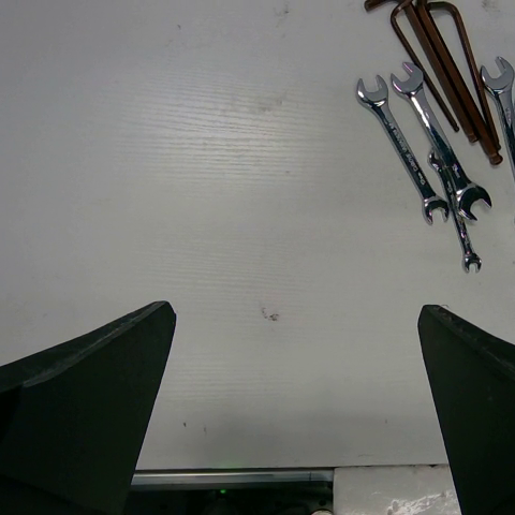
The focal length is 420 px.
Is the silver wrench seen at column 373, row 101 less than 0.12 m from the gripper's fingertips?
No

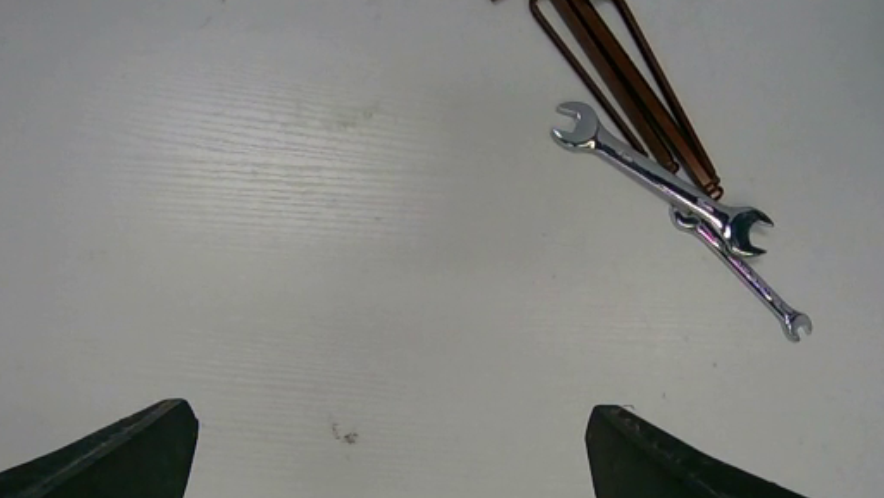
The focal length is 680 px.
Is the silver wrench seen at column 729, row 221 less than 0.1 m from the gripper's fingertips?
No

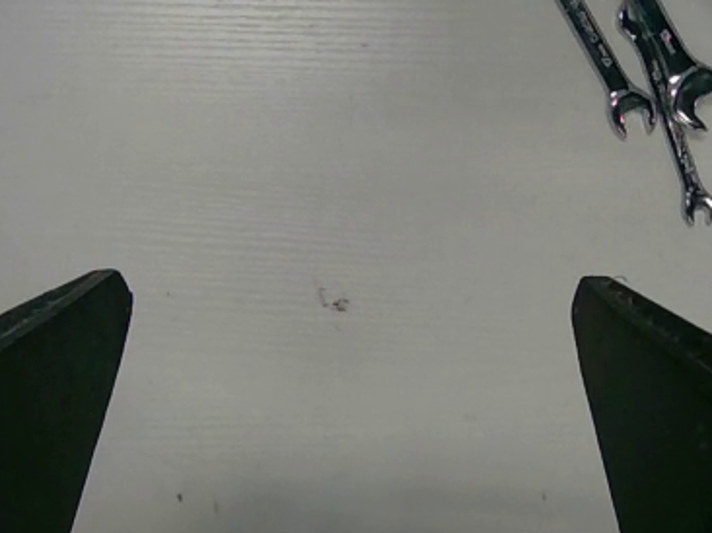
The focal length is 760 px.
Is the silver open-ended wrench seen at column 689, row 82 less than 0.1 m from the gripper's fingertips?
No

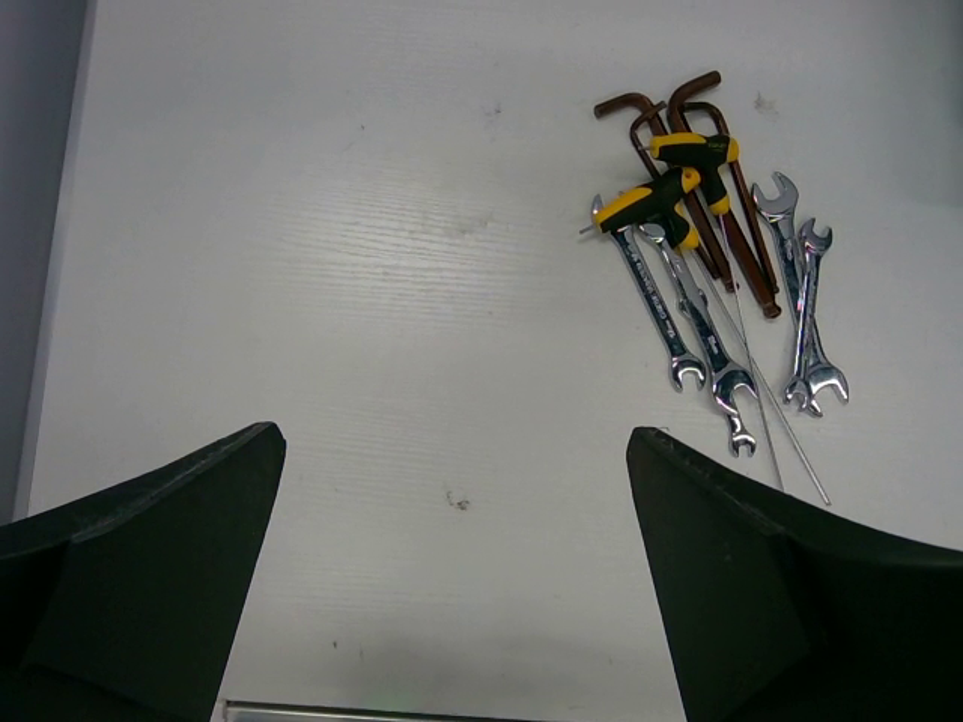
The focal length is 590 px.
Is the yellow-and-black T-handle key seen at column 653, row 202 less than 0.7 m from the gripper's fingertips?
Yes

